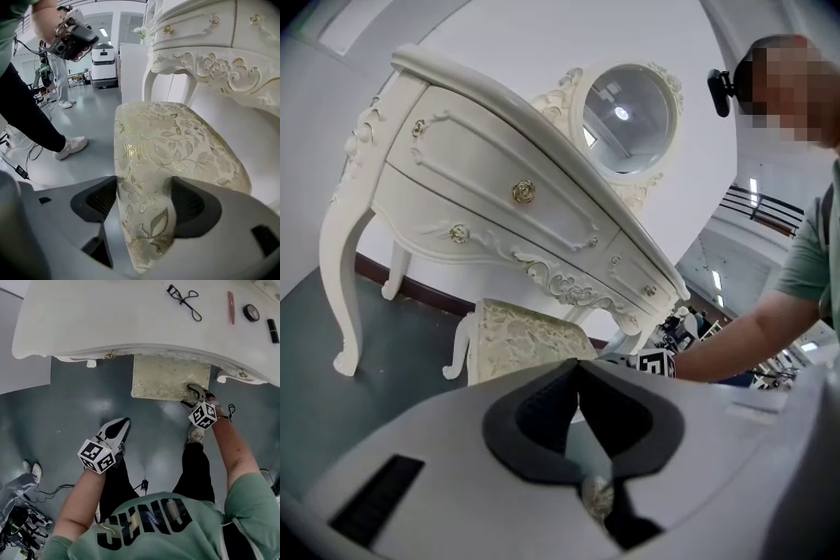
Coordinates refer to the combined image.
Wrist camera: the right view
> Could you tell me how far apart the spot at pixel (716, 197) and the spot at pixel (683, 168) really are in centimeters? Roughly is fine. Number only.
61
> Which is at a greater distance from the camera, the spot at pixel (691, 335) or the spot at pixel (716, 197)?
spot at pixel (691, 335)
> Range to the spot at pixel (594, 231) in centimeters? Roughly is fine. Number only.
31
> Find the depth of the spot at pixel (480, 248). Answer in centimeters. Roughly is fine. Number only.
25
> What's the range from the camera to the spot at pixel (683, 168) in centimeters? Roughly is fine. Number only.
69
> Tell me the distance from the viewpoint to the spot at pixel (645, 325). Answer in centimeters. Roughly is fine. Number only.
55
